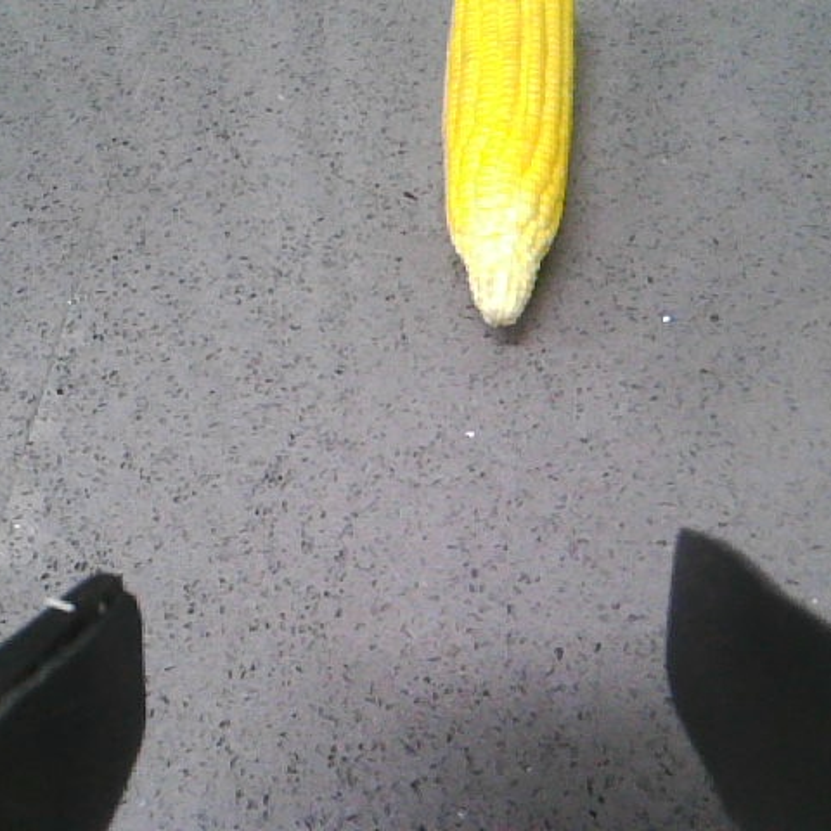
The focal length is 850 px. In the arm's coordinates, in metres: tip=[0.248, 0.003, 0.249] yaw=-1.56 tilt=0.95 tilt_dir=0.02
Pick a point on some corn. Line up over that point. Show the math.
Corn: at (509, 61)
Going straight down, the gripper lands at: (429, 797)
Error right in the image ≈ 0.041 m
Error up in the image ≈ 0.246 m
Image right, in the arm's axes = (cos(yaw), sin(yaw)) = (cos(-1.56), sin(-1.56)) = (0.011, -1.000)
Image up, in the arm's axes = (-sin(yaw), cos(yaw)) = (1.000, 0.011)
Move = error right * image right + error up * image up = 0.041 * (0.011, -1.000) + 0.246 * (1.000, 0.011) = (0.246, -0.038) m
Goal = tip + move = (0.248, 0.003) + (0.246, -0.038) = (0.494, -0.035) m
Distance to move = sqrt(0.246^2 + (-0.038)^2) = 0.249 m
Lined up to begin with (within 0.02 m)? 0.249 >= 0.02, so no
